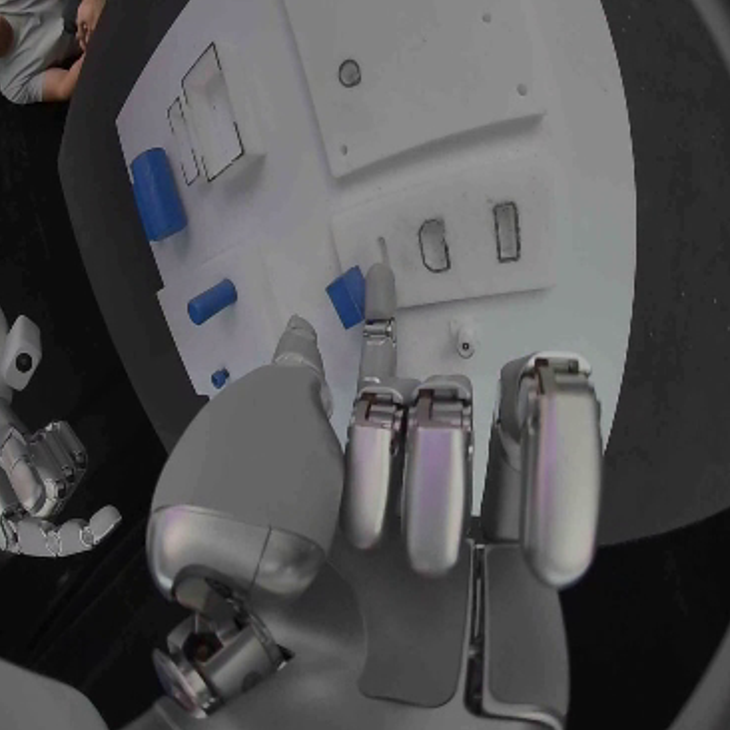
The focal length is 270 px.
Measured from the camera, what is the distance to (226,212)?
0.165 metres

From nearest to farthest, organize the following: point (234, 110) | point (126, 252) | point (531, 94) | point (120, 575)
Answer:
point (531, 94) < point (234, 110) < point (126, 252) < point (120, 575)

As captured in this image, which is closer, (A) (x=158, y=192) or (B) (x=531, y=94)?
(B) (x=531, y=94)

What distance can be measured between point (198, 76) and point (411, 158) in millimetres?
141

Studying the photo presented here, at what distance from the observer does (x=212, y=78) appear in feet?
0.376

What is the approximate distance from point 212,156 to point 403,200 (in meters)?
0.121

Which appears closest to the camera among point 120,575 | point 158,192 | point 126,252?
point 158,192

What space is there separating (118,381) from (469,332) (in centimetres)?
109.7

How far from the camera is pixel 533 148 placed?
0.320 ft

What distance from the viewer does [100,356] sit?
25.06 inches

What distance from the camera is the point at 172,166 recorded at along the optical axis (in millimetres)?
160

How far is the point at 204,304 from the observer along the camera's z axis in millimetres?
152

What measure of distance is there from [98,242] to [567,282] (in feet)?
1.706

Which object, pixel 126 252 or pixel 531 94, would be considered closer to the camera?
pixel 531 94

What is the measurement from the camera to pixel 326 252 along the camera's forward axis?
0.155 meters

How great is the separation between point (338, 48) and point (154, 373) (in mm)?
396

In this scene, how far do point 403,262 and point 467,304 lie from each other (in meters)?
0.039

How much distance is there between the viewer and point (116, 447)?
0.701 m

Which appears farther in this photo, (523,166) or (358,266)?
(358,266)

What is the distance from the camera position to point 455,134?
0.335ft

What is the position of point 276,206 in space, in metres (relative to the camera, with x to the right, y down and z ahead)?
(-0.055, -0.081, 0.152)

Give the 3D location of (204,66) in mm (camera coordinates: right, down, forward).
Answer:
(-93, -147, 105)

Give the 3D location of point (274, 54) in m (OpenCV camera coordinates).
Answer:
(-0.047, -0.144, 0.109)
